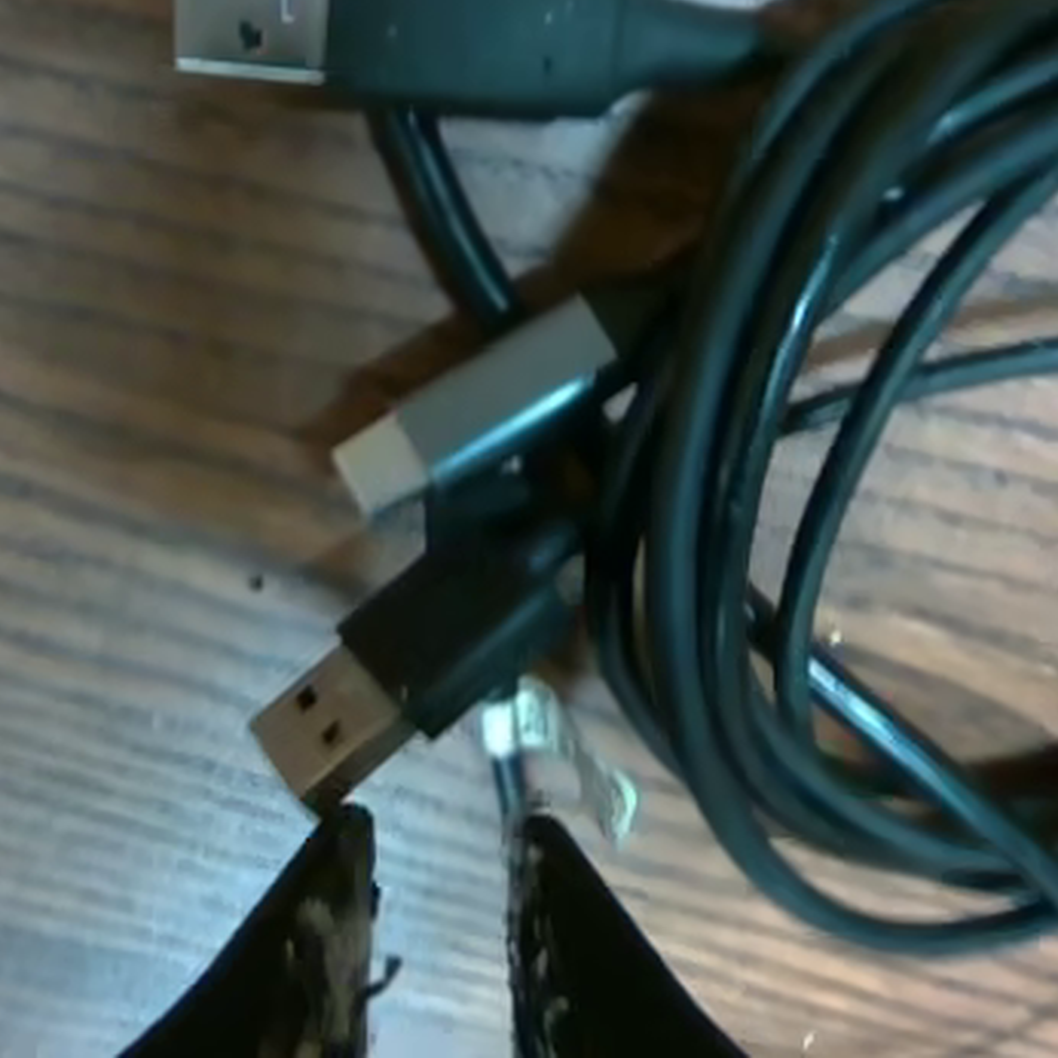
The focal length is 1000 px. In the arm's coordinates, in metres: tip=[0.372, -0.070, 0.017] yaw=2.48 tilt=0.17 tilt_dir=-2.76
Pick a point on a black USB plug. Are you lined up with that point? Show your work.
Black USB plug: pixel (337, 720)
Spot straight below the gripper: (428, 724)
Error right in the image ≈ -0.011 m
Error up in the image ≈ 0.011 m
Image right, in the arm's axes = (cos(yaw), sin(yaw)) = (cos(2.48), sin(2.48)) = (-0.789, 0.614)
Image up, in the arm's axes = (-sin(yaw), cos(yaw)) = (-0.614, -0.789)
Move = error right · image right + error up · image up = -0.011 · (-0.789, 0.614) + 0.011 · (-0.614, -0.789) = (0.002, -0.015) m
Target = tip + move = (0.372, -0.070) + (0.002, -0.015) = (0.374, -0.085) m
Length of the move = √(0.002² + (-0.015)²) = 0.015 m
Lined up (within 0.02 m)? 0.015 < 0.02, so yes
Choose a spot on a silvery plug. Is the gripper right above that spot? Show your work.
Silvery plug: pixel (469, 417)
Spot straight below the gripper: (428, 724)
Error right in the image ≈ 0.003 m
Error up in the image ≈ 0.040 m
Image right, in the arm's axes = (cos(yaw), sin(yaw)) = (cos(2.48), sin(2.48)) = (-0.789, 0.614)
Image up, in the arm's axes = (-sin(yaw), cos(yaw)) = (-0.614, -0.789)
Move = error right · image right + error up · image up = 0.003 · (-0.789, 0.614) + 0.040 · (-0.614, -0.789) = (-0.027, -0.030) m
Target = tip + move = (0.372, -0.070) + (-0.027, -0.030) = (0.345, -0.100) m
Length of the move = √((-0.027)² + (-0.030)²) = 0.040 m
Lined up (within 0.02 m)? 0.040 ≥ 0.02, so no
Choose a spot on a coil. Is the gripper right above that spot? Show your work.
Coil: pixel (943, 417)
Spot straight below the gripper: (428, 724)
Error right in the image ≈ 0.058 m
Error up in the image ≈ 0.038 m
Image right, in the arm's axes = (cos(yaw), sin(yaw)) = (cos(2.48), sin(2.48)) = (-0.789, 0.614)
Image up, in the arm's axes = (-sin(yaw), cos(yaw)) = (-0.614, -0.789)
Move = error right · image right + error up · image up = 0.058 · (-0.789, 0.614) + 0.038 · (-0.614, -0.789) = (-0.069, 0.006) m
Target = tip + move = (0.372, -0.070) + (-0.069, 0.006) = (0.303, -0.064) m
Length of the move = √((-0.069)² + 0.006²) = 0.069 m
Lined up (within 0.02 m)? 0.069 ≥ 0.02, so no
